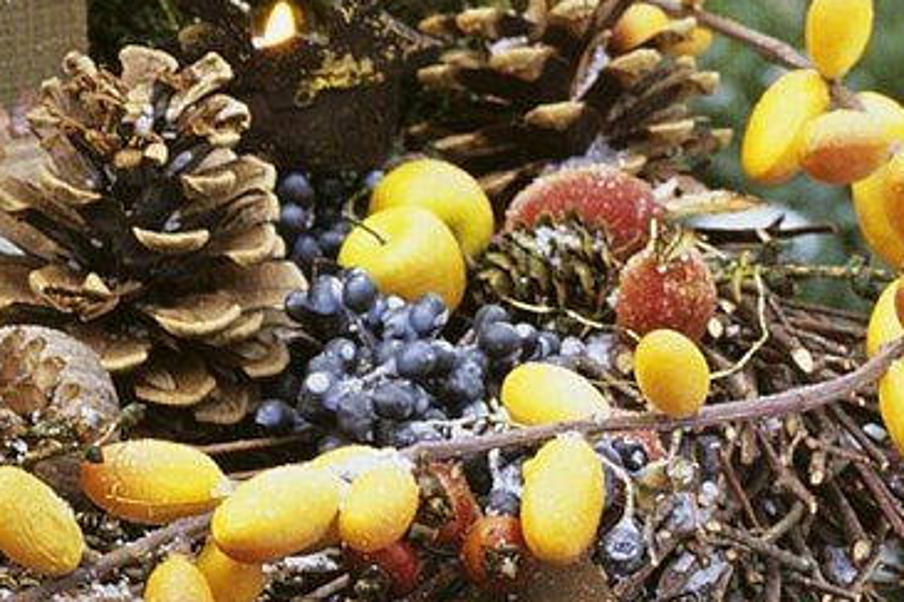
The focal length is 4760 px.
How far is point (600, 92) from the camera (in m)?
1.056
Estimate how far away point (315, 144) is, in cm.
103.4
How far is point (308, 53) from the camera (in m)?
1.022
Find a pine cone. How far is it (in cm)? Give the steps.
Position in the image: (144, 234)
Edge pixels: (65, 60), (239, 422)
Apparent size = √((239 - 65)² + (422 - 60)²) = 402 px
Real size ≈ 8.2 cm
Depth = focal length · real size / apparent size = 4760 · 8.2 / 402 = 97.1 cm
